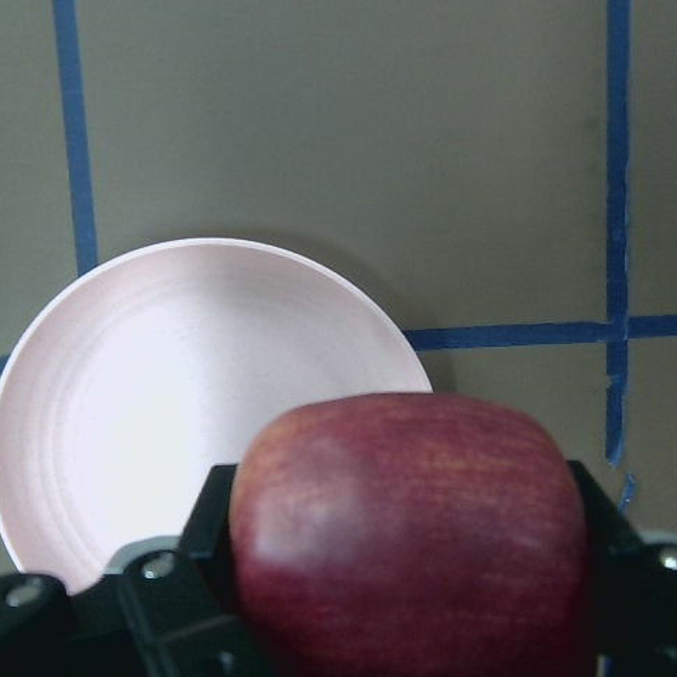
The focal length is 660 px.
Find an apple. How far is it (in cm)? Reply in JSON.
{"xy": [409, 529], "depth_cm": 11.7}
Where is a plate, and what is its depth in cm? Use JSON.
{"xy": [145, 377], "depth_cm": 30.0}
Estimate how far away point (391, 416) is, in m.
0.134
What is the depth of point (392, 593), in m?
0.115
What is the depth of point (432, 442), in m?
0.127
